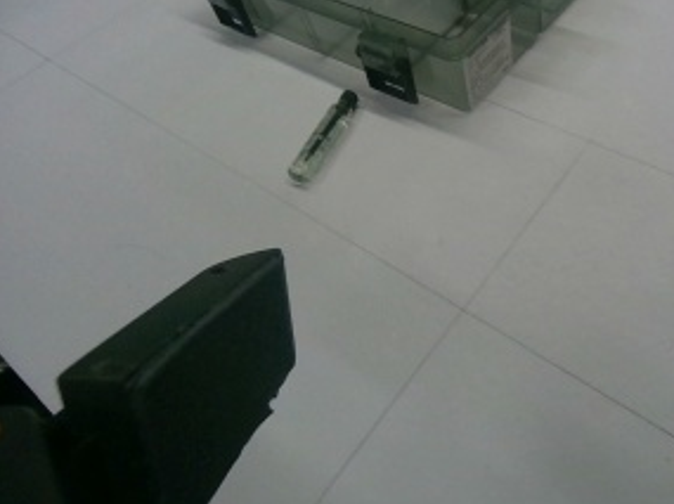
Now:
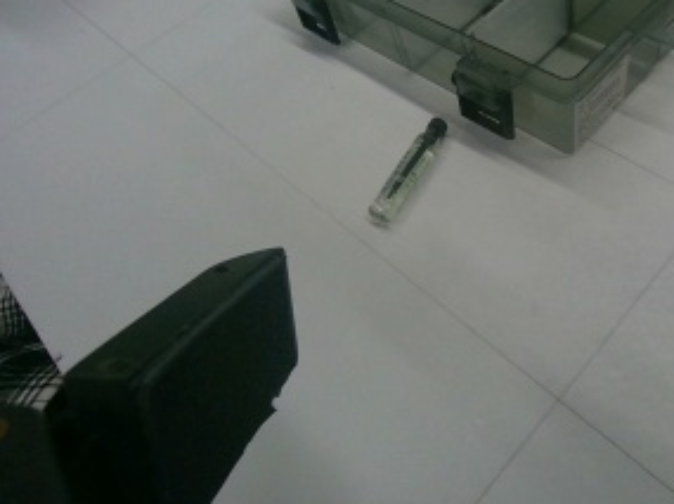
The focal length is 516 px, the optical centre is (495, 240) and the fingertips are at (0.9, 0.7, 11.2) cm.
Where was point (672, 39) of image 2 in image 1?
[544, 4]
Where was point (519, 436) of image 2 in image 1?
[429, 343]
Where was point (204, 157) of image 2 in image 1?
[130, 145]
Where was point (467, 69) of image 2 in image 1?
[368, 42]
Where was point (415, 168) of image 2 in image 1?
[330, 134]
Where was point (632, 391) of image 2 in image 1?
[525, 295]
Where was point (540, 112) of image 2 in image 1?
[438, 76]
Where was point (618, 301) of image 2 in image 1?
[512, 226]
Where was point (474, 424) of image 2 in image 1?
[389, 338]
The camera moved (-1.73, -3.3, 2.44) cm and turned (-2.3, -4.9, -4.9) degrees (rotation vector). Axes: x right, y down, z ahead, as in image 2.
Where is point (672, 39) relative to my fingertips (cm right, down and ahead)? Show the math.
Match in image 1: (544, 4)
Lens distortion: small
Corrected for the turn = (544, 4) rotated by (2.3, 4.9, 4.9) degrees = (612, -18)
Parallax in x = 612 - 672 = -60 px
Pixels from centre = 612 - 495 = 117 px
Depth = (focal length × move right - pixels from centre × move ahead) / parallax = (516 × (-1.73) - 117 × 2.44) / (-60) = (-892.68 - 285.48) / (-60) = -1178.16 / (-60) = 19.6 cm
Right of the camera = (x - centre x) × depth / focal length = (672 - 495) × 19.6 / 516 = 6.7 cm
Down from the camera = (y - centre y) × depth / focal length = (39 - 240) × 19.6 / 516 = -7.6 cm
From the fingertips = (right, down, depth) - fingertips = (6.7, -7.6, 19.6) - (0.9, 0.7, 11.2) = (5.8, -8.3, 8.4) cm
Between the fingers? no
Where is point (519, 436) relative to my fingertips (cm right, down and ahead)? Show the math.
Match in image 1: (429, 343)
Lens distortion: small
Corrected for the turn = (429, 343) rotated by (2.3, 4.9, 4.9) degrees = (466, 317)
Parallax in y = 317 - 436 = -119 px
Pixels from centre = 317 - 240 = 77 px
Depth = (focal length × move down - pixels from centre × move ahead) / parallax = (516 × (-3.3) - 77 × 2.44) / (-119) = (-1702.8 - 187.88) / (-119) = -1890.68 / (-119) = 15.9 cm
Right of the camera = (x - centre x) × depth / focal length = (519 - 495) × 15.9 / 516 = 0.7 cm
Down from the camera = (y - centre y) × depth / focal length = (436 - 240) × 15.9 / 516 = 6.0 cm
From the fingertips = (right, down, depth) - fingertips = (0.7, 6.0, 15.9) - (0.9, 0.7, 11.2) = (-0.2, 5.3, 4.7) cm
Between the fingers? no
